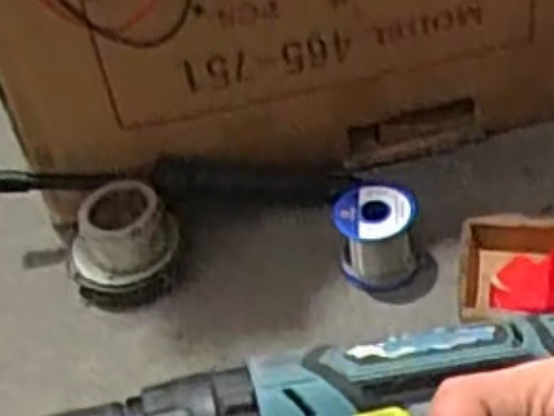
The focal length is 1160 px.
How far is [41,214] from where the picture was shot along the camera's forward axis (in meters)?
1.063

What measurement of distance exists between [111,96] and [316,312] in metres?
0.244

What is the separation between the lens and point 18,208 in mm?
1079

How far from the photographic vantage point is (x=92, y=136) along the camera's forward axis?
997 mm

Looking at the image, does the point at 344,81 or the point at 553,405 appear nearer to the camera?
the point at 553,405

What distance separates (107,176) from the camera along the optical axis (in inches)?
40.31

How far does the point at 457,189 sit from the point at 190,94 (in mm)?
274

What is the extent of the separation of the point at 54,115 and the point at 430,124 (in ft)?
1.078

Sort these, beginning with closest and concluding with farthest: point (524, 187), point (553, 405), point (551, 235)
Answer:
point (553, 405) < point (551, 235) < point (524, 187)

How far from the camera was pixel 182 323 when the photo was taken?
0.979 metres

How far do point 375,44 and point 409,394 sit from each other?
2.040ft

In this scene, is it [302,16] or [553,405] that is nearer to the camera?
[553,405]

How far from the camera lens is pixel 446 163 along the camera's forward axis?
1066 mm

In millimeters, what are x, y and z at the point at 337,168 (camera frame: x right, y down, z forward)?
(54, -35, 1045)

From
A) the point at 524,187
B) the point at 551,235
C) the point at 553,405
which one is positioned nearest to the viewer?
the point at 553,405

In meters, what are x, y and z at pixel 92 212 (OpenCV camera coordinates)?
(-0.153, 0.004, 0.985)

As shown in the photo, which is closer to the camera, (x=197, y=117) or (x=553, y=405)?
(x=553, y=405)

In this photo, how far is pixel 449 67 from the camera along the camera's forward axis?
3.307ft

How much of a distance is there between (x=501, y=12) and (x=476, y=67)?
2.16 inches

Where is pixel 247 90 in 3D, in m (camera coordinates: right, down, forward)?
(-0.024, -0.098, 0.972)

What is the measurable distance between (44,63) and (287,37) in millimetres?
193

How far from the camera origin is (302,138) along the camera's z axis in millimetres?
1022

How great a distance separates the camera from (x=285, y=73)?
96.4 cm
